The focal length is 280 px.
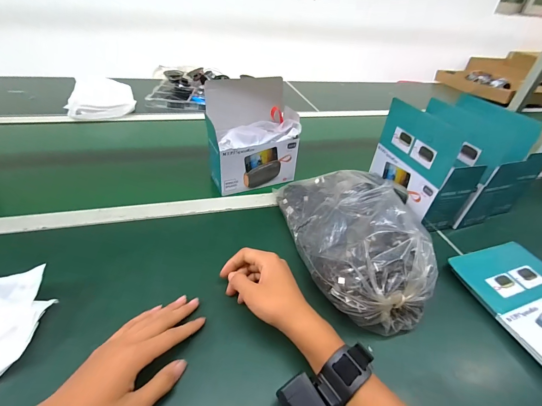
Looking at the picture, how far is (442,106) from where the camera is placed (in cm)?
52.1

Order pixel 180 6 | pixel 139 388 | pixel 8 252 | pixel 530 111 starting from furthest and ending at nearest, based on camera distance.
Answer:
1. pixel 180 6
2. pixel 530 111
3. pixel 8 252
4. pixel 139 388

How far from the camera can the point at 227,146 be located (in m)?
0.515

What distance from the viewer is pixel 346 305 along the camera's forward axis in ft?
1.179

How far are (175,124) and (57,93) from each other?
1.496 feet

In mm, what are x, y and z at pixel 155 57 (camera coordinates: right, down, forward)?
(-866, -1091, 2098)

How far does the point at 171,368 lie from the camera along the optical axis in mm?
302

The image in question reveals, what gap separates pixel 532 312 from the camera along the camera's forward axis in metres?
0.393

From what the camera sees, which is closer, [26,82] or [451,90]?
[26,82]

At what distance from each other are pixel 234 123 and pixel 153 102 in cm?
47.9

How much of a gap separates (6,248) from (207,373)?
0.344 metres

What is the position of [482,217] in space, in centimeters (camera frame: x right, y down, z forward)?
(41.7, 3.0, 55.0)

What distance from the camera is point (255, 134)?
550 mm

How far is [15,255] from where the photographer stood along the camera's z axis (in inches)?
15.19

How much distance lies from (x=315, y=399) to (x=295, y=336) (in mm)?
59

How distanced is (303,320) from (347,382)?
2.75 inches

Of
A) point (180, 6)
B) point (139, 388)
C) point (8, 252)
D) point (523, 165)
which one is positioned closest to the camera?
point (139, 388)

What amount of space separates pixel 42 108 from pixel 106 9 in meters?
0.998

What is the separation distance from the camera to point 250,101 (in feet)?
1.900

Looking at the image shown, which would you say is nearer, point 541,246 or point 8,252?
point 8,252

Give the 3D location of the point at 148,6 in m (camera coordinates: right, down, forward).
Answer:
(-0.808, -1.295, 1.841)

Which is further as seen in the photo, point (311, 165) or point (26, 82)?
point (26, 82)

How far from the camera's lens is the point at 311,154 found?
717 mm
